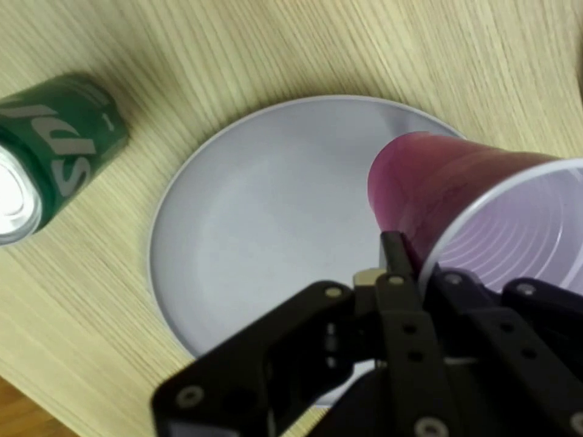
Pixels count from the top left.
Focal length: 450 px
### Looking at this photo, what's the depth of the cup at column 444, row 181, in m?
I'd say 0.152 m.

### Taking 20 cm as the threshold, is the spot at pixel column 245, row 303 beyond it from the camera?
Yes.

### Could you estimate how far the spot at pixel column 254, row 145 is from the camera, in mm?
Maybe 294 mm.

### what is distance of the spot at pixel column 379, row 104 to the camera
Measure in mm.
Estimated at 278 mm.

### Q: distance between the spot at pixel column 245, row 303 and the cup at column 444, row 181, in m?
I'd say 0.231 m.

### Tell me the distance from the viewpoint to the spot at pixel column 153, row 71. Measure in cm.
I'd estimate 28.4 cm.

